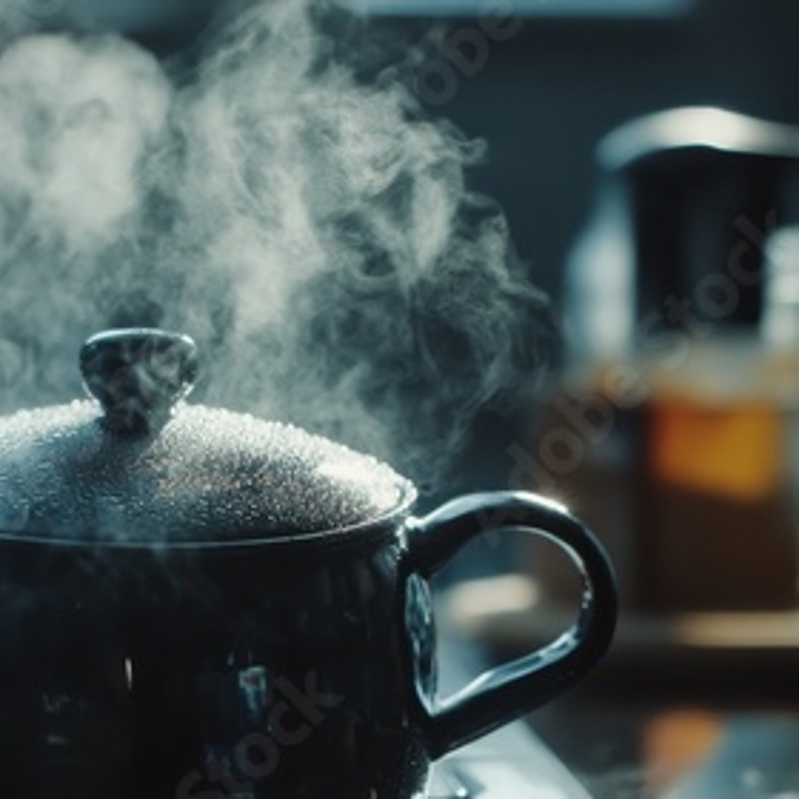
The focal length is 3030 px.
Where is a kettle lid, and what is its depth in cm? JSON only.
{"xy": [129, 466], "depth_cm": 78.0}
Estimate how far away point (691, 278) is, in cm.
106.2
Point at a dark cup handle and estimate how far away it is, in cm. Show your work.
Pixel: (540, 663)
Edge pixels: (506, 723), (520, 492)
Size in the image = sqrt((520 - 506)^2 + (723 - 492)^2) = 231 px
True size: about 6.2 cm
Distance from the camera = focal length * true size / size in the image = 3030 * 6.2 / 231 = 81.3 cm
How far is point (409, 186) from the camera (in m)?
1.006
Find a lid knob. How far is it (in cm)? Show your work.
Pixel: (138, 378)
Edge pixels: (89, 389), (198, 360)
Size in the image = sqrt((198 - 89)^2 + (389 - 360)^2) = 113 px
True size: about 3.0 cm
Distance from the camera = focal length * true size / size in the image = 3030 * 3.0 / 113 = 80.4 cm
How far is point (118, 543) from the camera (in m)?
0.757
